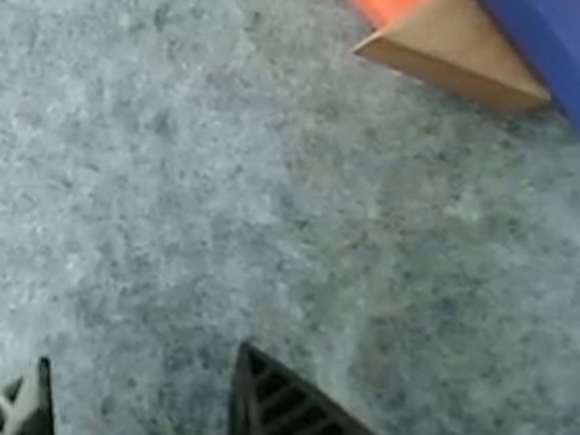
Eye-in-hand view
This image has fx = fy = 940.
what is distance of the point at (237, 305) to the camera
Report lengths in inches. Around 5.9 inches.
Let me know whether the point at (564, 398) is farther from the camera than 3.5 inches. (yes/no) yes
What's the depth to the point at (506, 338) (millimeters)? Maybe 152 millimeters.
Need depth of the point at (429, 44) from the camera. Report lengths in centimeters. Its depth is about 14.8 centimeters.
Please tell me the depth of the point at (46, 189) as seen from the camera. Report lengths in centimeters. Somewhere near 15.0 centimeters.
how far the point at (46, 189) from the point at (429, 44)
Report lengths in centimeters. Around 6.4 centimeters.
